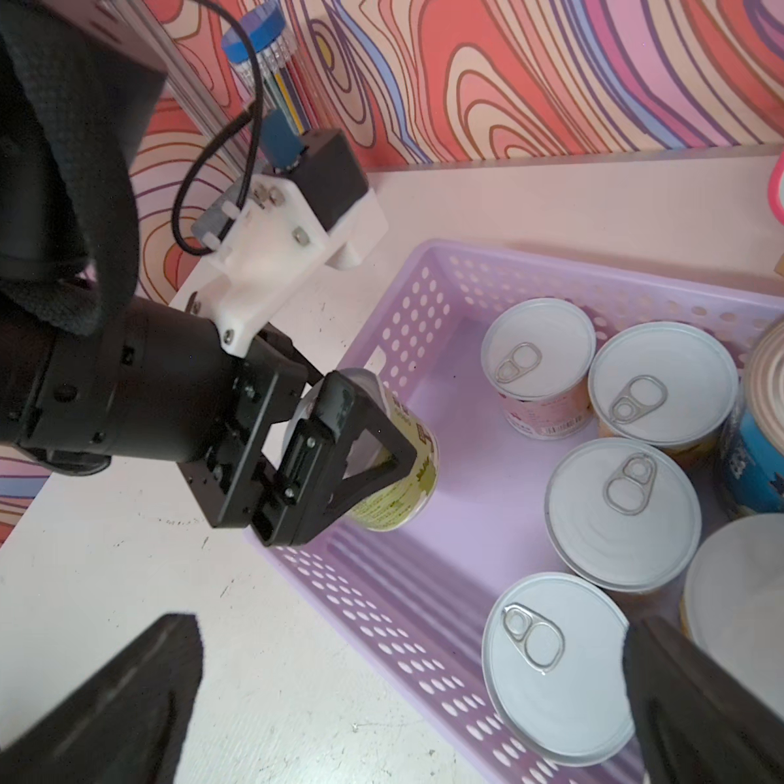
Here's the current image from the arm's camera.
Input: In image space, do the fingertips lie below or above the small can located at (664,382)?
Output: Below
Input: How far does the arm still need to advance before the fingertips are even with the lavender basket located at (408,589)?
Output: 166 millimetres
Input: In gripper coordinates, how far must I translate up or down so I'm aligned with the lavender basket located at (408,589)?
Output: 179 millimetres down
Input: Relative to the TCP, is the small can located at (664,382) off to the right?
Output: Yes
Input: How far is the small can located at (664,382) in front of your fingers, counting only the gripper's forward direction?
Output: 169 millimetres
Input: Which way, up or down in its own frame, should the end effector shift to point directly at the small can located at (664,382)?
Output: Down
